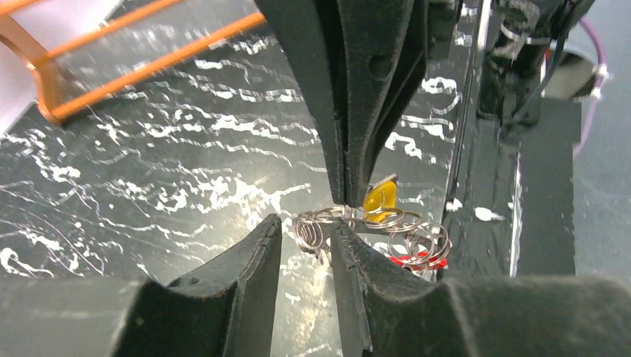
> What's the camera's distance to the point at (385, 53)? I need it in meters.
0.102 meters
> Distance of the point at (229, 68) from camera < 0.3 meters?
No
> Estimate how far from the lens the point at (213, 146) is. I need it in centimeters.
45.2 centimeters
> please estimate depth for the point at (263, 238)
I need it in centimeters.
10.7 centimeters
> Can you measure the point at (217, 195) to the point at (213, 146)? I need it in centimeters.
7.8 centimeters
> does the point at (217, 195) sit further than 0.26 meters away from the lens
Yes
